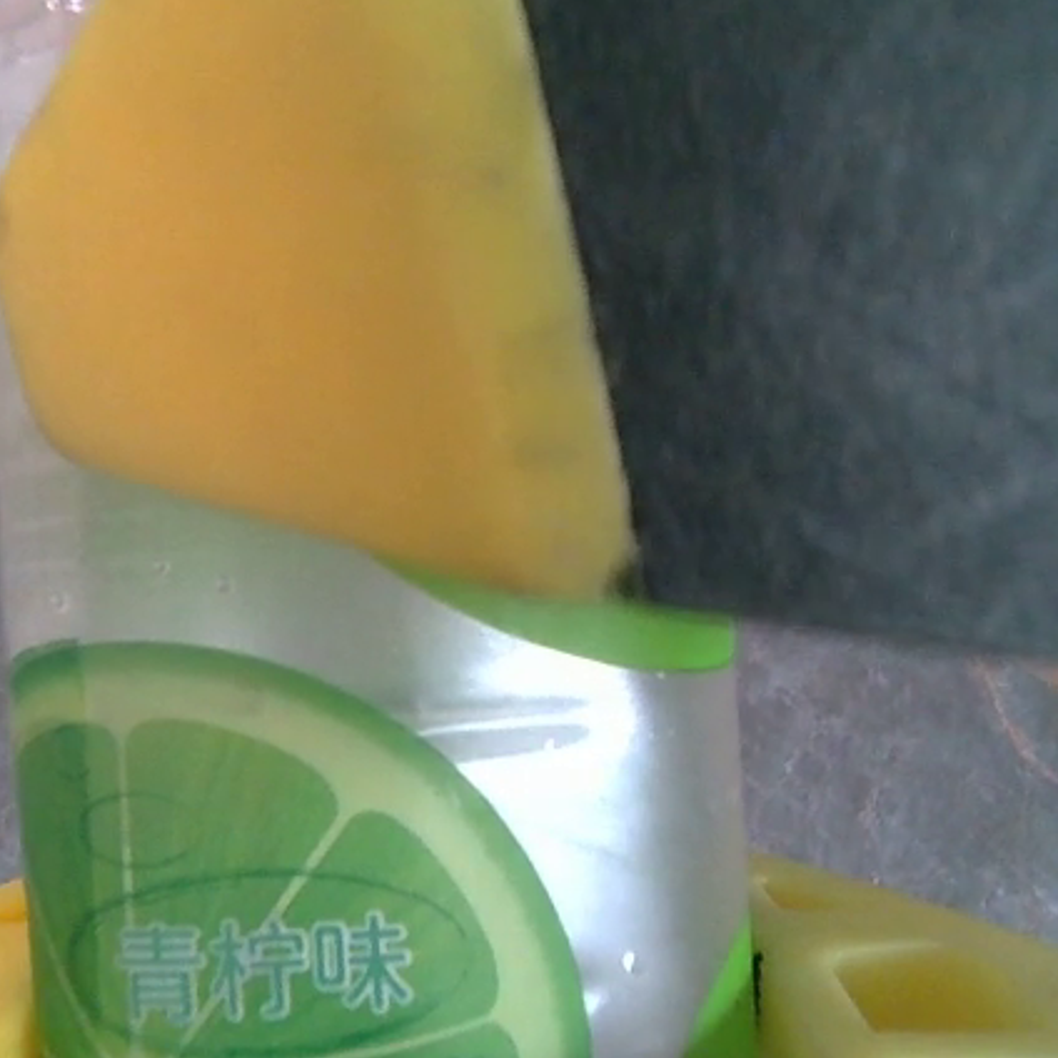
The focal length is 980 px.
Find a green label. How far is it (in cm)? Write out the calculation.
Location: (295, 929)
Edges: (28, 885), (540, 885)
Size in pixels = 540 - 28 = 512 px
True size ~ 3.3 cm
Distance = focal length * true size / size in pixels = 980 * 3.3 / 512 = 6.3 cm
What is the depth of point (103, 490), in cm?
6.0
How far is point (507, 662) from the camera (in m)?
0.06
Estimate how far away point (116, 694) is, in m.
0.06
